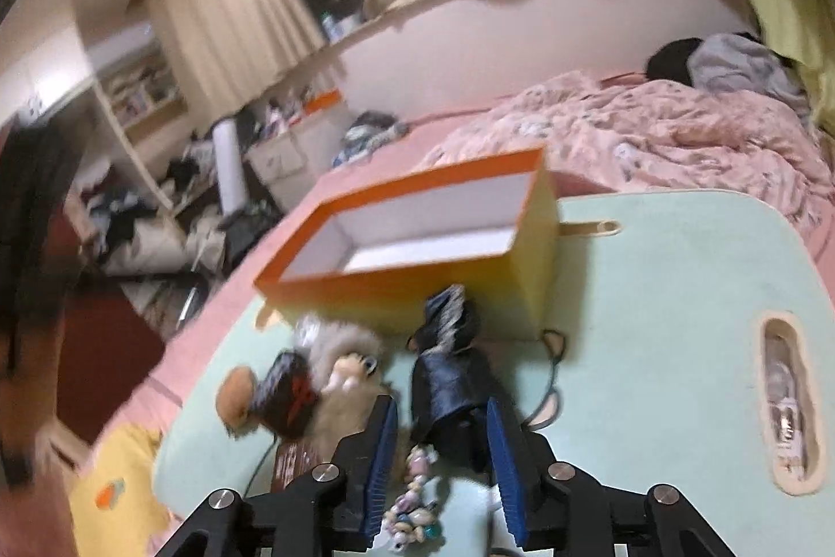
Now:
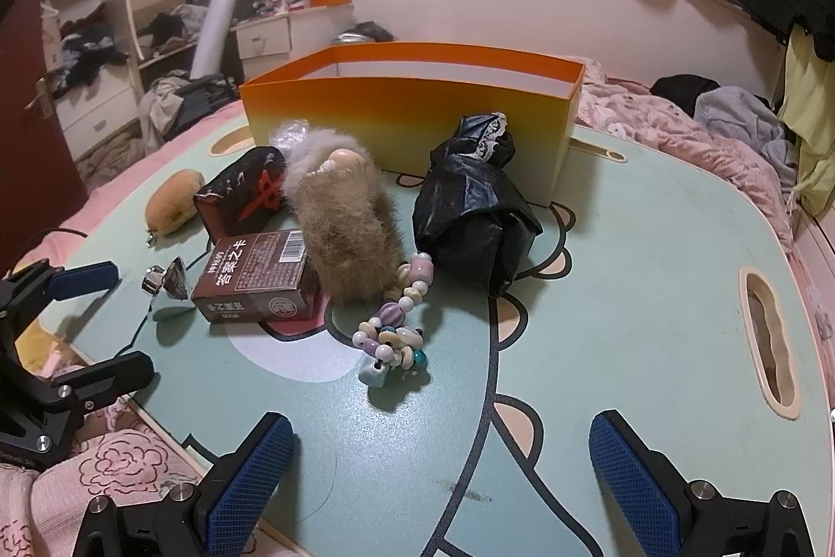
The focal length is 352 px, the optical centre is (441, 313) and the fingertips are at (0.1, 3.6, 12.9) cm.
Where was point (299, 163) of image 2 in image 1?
[317, 367]
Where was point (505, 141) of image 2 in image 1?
[463, 323]
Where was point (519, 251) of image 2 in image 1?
[491, 435]
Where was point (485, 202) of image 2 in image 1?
[449, 407]
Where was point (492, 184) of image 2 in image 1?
[456, 383]
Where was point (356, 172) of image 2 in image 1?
[357, 379]
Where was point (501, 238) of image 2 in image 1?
[470, 434]
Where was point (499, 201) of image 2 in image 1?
[461, 403]
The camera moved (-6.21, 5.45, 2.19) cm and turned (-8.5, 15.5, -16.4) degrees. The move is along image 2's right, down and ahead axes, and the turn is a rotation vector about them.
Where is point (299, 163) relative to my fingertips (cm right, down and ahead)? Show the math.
Match in image 1: (317, 367)
Lens distortion: too large to triangulate
Depth ≈ 17.2 cm
Right of the camera ≈ -7.9 cm
Down from the camera ≈ -8.4 cm
Offset = (right, down, depth) - fingertips = (-7.9, -8.4, 17.2) - (0.1, 3.6, 12.9) = (-8.0, -12.0, 4.3) cm
If I closed now, would that point be between the fingertips? no
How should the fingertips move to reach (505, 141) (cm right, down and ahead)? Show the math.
Match in image 1: (463, 323)
Lens distortion: large, but it has little effect on this depth
Corrected for the turn = (463, 323) rotated by (8.5, -15.5, 16.4) degrees = (371, 263)
Parallax in x = 371 - 505 = -134 px
Pixels from centre = 371 - 441 = -70 px
Depth = (focal length · move right - pixels from centre · move ahead) / parallax = (352 · (-6.21) - (-70) · 2.19) / (-134) = (-2185.92 - (-153.3)) / (-134) = -2032.62 / (-134) = 15.2 cm
Right of the camera ≈ 3.1 cm
Down from the camera ≈ -8.2 cm
Offset = (right, down, depth) - fingertips = (3.1, -8.2, 15.2) - (0.1, 3.6, 12.9) = (3.0, -11.8, 2.3) cm
If I closed now, would that point be between the fingertips? no
